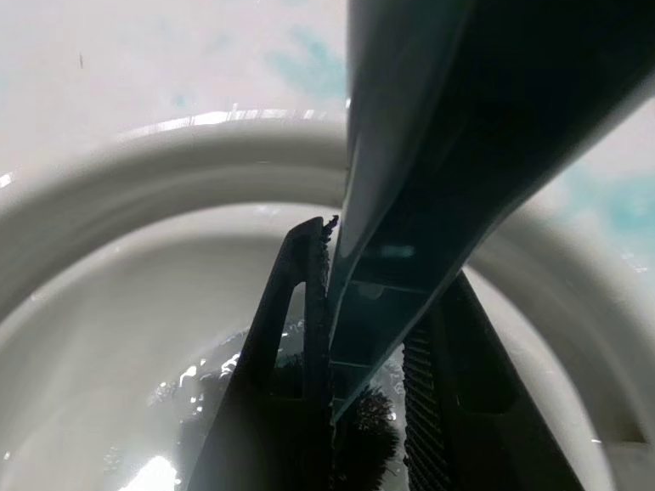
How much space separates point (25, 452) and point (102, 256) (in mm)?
101

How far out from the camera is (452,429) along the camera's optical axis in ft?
0.254

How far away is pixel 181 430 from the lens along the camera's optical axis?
0.281 metres

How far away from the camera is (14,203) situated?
15.5 centimetres

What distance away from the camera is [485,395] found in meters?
0.085

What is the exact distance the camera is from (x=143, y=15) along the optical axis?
0.168 meters

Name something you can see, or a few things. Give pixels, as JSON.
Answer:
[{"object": "toilet brush", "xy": [397, 240]}]

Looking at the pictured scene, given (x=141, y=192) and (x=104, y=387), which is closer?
(x=141, y=192)

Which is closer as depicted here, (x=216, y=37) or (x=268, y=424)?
(x=268, y=424)

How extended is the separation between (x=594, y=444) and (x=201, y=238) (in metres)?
0.173

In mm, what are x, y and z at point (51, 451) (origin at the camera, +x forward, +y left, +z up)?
(235, 125, -93)

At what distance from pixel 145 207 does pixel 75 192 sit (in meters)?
0.028

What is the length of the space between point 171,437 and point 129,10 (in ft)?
0.679

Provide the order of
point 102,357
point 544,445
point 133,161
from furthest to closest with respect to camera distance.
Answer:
point 102,357 > point 133,161 > point 544,445

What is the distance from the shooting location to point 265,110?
0.546ft

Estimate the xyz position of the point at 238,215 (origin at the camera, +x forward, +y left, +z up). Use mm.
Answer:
(209, 35, 12)

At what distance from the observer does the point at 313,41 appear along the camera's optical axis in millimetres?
173

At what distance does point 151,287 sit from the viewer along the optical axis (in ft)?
0.731
